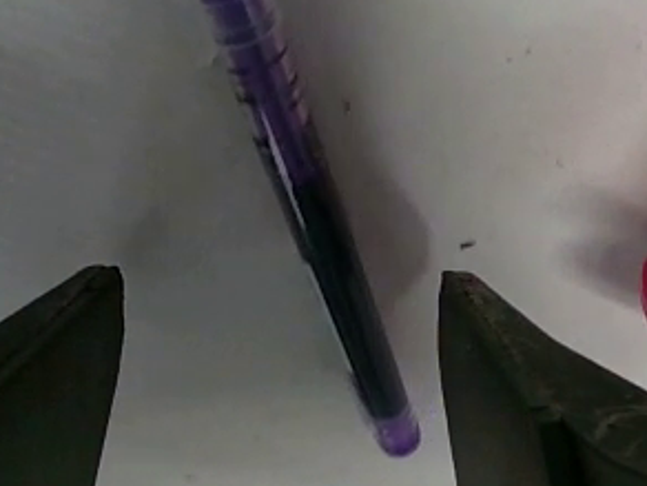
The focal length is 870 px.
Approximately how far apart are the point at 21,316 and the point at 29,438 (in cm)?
2.0

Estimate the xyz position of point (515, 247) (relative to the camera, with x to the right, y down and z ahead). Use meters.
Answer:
(0.036, 0.001, 0.164)

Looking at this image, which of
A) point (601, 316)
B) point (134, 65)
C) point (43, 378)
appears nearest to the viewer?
point (43, 378)

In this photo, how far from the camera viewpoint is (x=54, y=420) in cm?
11.2

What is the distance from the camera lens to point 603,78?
14.3 cm

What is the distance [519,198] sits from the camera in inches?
6.19

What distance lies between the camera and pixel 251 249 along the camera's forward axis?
0.156m

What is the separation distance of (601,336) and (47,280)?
11.2 cm

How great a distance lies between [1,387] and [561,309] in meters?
0.118

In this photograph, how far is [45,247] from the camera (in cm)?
14.9

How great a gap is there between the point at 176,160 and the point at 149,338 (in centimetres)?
4.1

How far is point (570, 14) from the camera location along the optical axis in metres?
0.135

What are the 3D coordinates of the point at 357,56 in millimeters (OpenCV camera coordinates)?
(5, -29, 134)

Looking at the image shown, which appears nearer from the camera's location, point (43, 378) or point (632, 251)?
point (43, 378)

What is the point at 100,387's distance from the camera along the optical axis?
0.136m

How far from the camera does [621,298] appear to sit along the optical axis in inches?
6.99

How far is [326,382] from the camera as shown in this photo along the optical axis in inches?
7.13

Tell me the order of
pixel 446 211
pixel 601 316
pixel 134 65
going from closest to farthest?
pixel 134 65
pixel 446 211
pixel 601 316

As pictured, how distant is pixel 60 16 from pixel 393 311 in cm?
8.4

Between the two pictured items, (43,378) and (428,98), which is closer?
(43,378)

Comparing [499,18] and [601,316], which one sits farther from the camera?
[601,316]

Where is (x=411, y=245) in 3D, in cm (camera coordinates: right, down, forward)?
(1.6, 0.0, 16.0)

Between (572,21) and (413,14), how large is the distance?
0.026m
